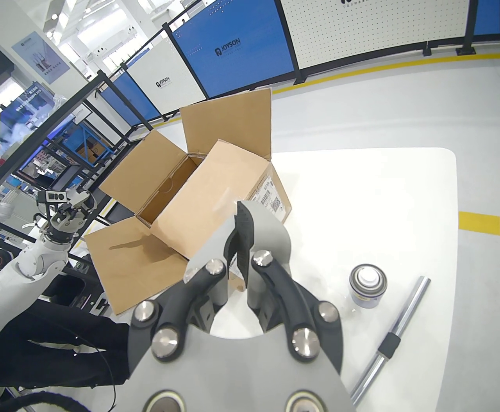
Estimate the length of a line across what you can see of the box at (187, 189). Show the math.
Real size ~ 41.4 cm
Edges: (88, 247), (270, 142)
Apparent size = sqrt((270 - 88)**2 + (247 - 142)**2) = 210 px
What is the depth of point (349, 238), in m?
0.37
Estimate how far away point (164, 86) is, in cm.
301.3
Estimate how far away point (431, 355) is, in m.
0.23
